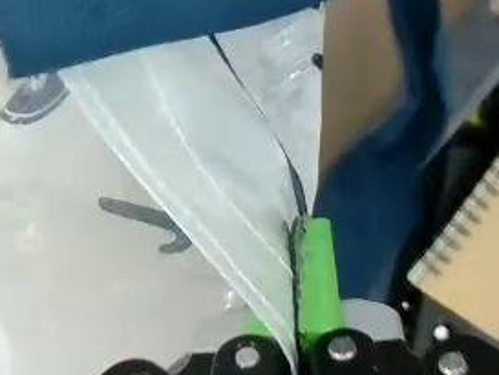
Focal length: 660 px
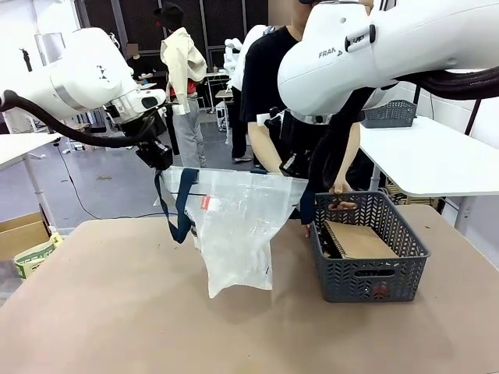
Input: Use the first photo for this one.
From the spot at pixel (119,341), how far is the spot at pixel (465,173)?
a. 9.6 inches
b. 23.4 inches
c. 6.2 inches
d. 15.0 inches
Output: a. 9.6 inches
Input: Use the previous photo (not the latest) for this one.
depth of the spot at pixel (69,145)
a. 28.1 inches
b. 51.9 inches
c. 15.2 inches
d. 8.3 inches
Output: c. 15.2 inches
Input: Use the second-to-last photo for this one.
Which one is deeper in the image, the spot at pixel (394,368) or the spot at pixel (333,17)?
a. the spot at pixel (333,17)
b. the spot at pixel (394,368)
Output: a. the spot at pixel (333,17)
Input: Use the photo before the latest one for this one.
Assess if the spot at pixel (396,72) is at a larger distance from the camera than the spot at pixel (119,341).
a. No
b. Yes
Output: a. No
